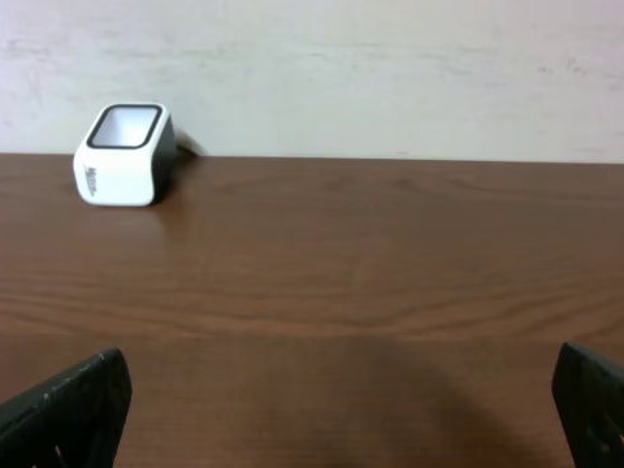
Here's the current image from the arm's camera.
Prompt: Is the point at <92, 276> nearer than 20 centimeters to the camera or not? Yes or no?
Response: No.

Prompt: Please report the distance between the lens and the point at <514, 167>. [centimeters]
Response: 56.7 centimeters.

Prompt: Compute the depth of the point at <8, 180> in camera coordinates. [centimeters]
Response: 56.3 centimeters.

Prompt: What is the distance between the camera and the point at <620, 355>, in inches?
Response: 11.6 inches.

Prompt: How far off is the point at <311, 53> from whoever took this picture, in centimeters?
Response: 53.3 centimeters.

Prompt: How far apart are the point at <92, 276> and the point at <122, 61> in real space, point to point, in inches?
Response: 12.4 inches.

